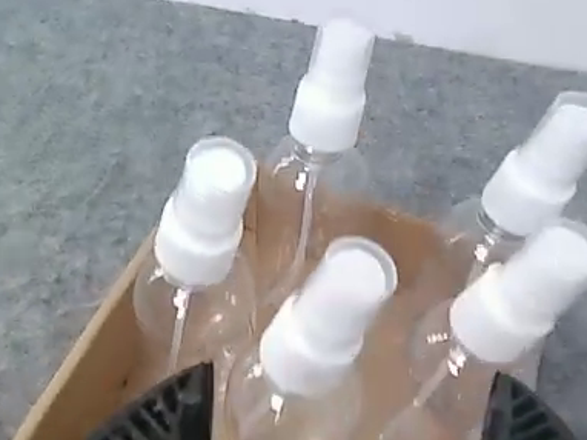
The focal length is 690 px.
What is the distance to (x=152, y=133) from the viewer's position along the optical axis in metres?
0.397

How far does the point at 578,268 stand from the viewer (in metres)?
0.170

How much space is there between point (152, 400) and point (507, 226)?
0.148 metres

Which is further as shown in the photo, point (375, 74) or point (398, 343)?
point (375, 74)

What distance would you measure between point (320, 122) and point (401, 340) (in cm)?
13.1

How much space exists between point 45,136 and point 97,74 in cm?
5.9

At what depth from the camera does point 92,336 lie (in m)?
0.253

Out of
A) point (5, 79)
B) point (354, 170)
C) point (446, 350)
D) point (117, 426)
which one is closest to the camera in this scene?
point (117, 426)

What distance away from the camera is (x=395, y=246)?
0.319m

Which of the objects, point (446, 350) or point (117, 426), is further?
point (446, 350)

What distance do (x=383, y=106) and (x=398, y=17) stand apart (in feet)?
0.237

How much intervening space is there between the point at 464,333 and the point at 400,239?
0.396 feet

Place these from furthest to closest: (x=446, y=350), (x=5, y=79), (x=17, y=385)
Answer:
(x=5, y=79)
(x=17, y=385)
(x=446, y=350)

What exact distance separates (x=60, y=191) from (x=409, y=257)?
184mm

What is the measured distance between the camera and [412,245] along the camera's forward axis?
31.3 cm

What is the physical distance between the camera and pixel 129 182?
0.371 m

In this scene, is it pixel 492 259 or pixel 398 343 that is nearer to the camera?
pixel 492 259

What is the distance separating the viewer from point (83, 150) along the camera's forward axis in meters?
0.385

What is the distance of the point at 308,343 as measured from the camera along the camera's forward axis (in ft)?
0.561

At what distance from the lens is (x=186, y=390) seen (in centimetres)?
11.1

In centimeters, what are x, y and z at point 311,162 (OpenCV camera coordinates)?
(0.6, -2.0, 24.3)

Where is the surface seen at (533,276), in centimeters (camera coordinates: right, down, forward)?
(6.1, 1.4, 17.6)

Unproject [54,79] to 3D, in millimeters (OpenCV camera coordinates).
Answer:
(-144, -84, 422)
